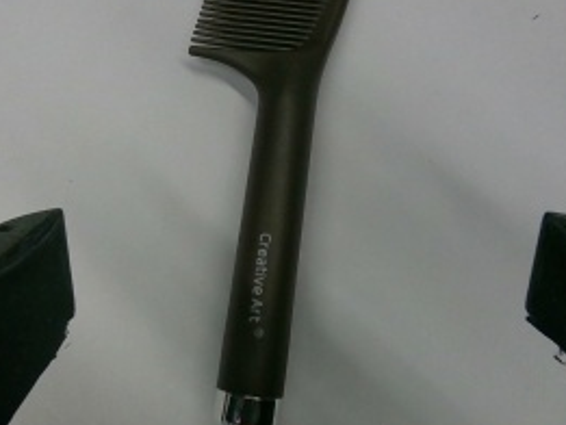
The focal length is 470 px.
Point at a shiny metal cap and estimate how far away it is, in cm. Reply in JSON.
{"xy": [248, 410], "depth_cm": 12.3}
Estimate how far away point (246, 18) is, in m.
0.163
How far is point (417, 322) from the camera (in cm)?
15.3
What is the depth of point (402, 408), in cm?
14.7
